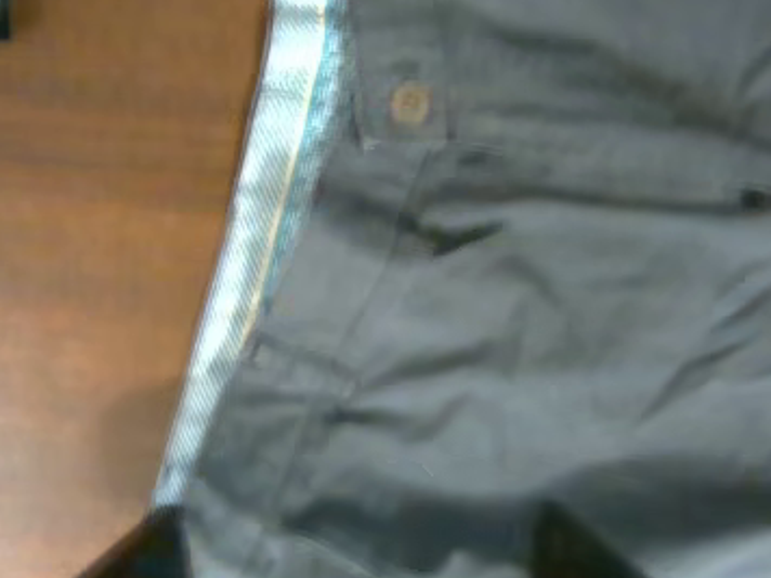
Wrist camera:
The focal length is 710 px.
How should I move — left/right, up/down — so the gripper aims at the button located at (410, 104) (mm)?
18 mm to the right and 16 mm up
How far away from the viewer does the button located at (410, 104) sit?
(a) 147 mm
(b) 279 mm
b
